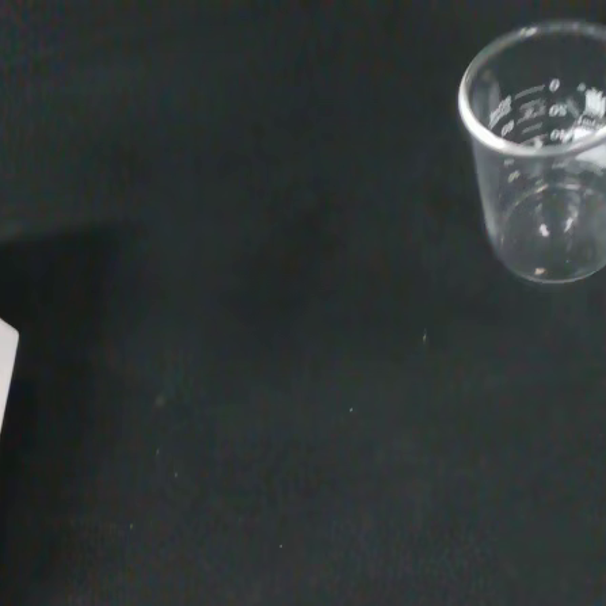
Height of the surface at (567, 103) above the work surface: 47 millimetres.
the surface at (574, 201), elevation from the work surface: 42 millimetres.
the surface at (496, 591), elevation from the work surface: 0 millimetres.
